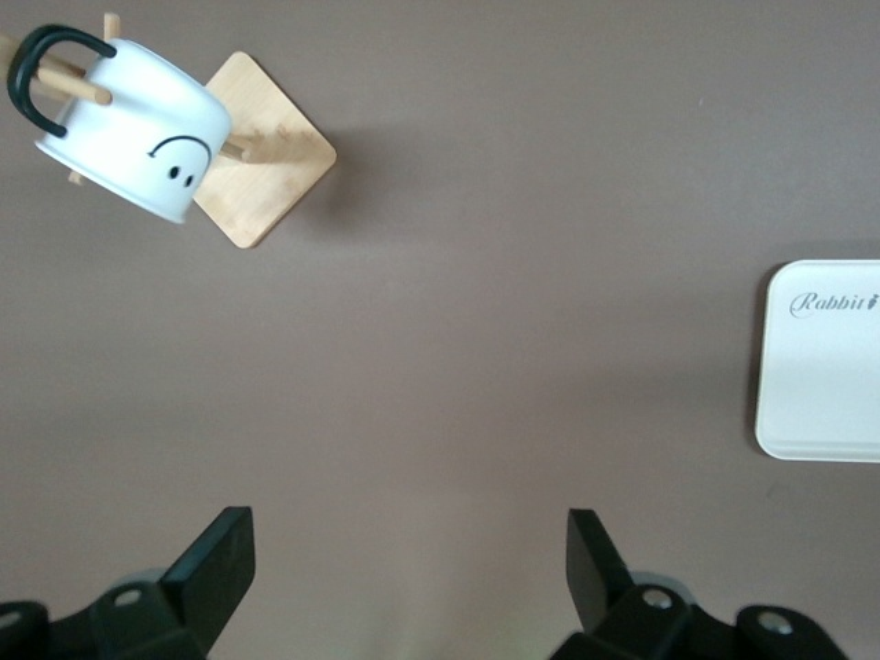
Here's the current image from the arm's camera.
1. How much further along its pointing direction must the tool tip go to reach the level of the cup at <147, 145>? Give it in cm. A rough figure will do. Leave out the unit.
18
2. I need to line up with the handle at <44, 37>. How far sideways? Give it in cm. A rough figure will do.
left: 22
3. Calculate the end-effector-frame translation, excluding approach, that aligns the gripper with the cup at <147, 145>. Give it in cm. A rough figure will do.
left: 18; up: 17
4. Ignoring left-right and up-down, how far ahead of the fingers along the gripper's pointing direction is the handle at <44, 37>? Give it in cm. A rough figure will do. Leave out the unit.
15
5. I'm the arm. In my wrist camera, how far is the handle at <44, 37> above or below where I'm pointing? Give it in cm. A rough figure will do.
up: 22
